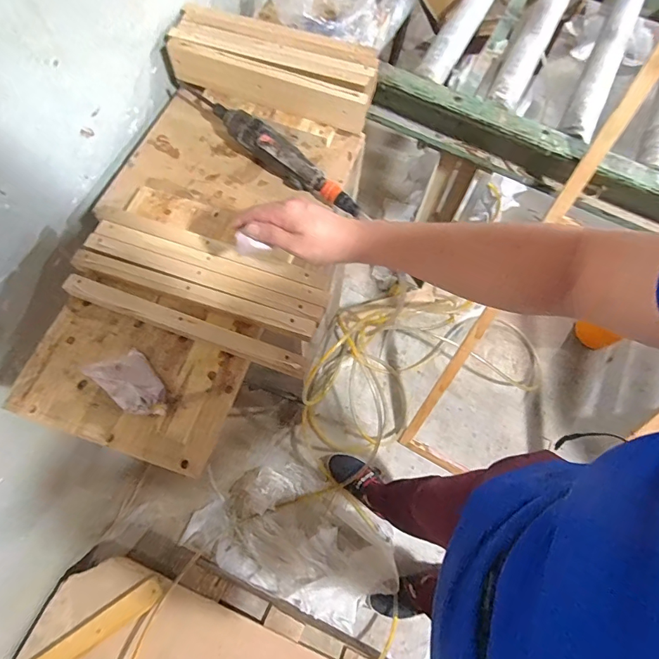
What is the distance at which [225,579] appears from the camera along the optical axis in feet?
3.367

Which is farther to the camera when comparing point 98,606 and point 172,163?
point 98,606

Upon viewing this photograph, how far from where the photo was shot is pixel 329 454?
123.7 cm

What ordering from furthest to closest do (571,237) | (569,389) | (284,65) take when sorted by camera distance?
1. (569,389)
2. (284,65)
3. (571,237)

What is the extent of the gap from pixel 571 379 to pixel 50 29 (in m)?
1.476

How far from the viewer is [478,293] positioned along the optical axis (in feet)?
1.333

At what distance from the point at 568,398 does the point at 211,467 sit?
1131mm

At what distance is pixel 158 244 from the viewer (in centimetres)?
52.4

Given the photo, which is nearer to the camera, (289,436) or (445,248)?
(445,248)

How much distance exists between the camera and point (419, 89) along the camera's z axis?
2.541 feet

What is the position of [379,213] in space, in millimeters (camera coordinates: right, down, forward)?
(185, -430, 1545)

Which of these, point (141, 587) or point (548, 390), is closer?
point (141, 587)

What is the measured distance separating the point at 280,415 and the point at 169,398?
82.5 cm

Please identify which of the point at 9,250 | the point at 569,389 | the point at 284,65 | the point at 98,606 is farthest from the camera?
the point at 569,389

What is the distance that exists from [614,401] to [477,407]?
42.4 centimetres

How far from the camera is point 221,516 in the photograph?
1.160 metres

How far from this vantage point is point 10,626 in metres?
0.924

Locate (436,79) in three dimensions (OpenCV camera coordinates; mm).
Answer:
(209, -486, 808)

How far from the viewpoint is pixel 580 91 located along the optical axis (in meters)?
0.788

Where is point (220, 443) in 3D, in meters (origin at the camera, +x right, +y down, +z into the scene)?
(-0.317, 0.331, 1.205)

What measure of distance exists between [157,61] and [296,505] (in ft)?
3.557

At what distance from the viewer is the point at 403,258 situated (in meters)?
0.409

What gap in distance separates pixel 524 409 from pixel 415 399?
34.8 cm
